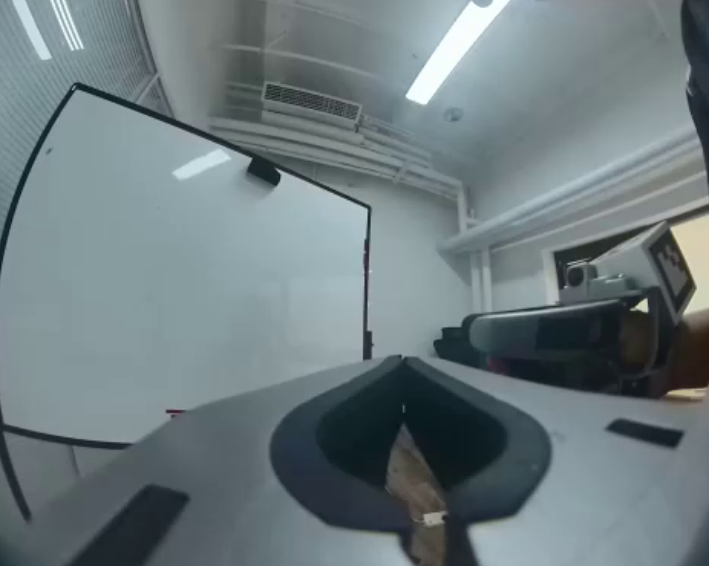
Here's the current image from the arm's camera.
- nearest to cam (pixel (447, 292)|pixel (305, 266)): pixel (305, 266)
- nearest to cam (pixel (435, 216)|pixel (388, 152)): pixel (388, 152)
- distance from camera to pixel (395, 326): 2.40 m
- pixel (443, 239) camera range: 2.74 m
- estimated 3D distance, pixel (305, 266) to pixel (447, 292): 2.23 m
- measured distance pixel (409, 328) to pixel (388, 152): 1.89 m
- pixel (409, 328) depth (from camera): 2.45 m
